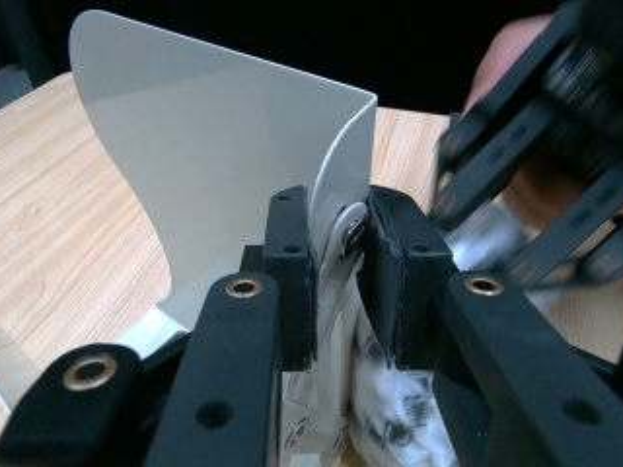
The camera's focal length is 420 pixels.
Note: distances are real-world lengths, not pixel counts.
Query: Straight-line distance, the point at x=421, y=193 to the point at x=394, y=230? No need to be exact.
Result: Approximately 25 centimeters
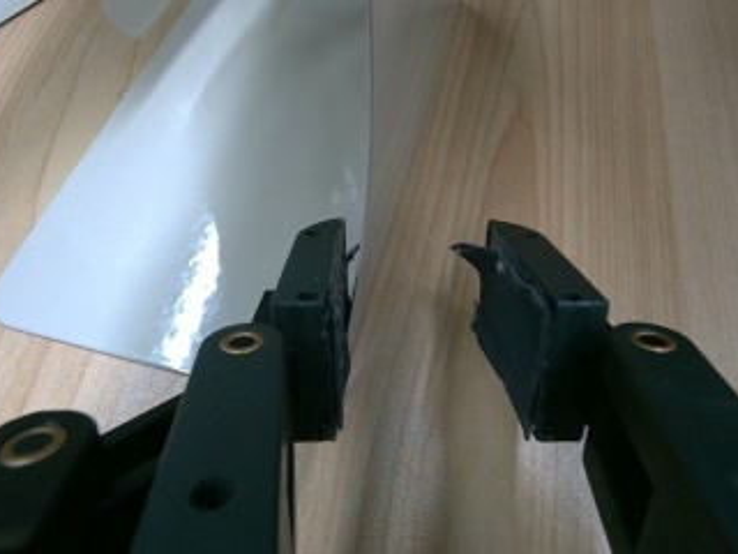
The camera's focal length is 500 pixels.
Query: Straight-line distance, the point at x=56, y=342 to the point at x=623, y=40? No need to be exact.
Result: Approximately 18 centimeters
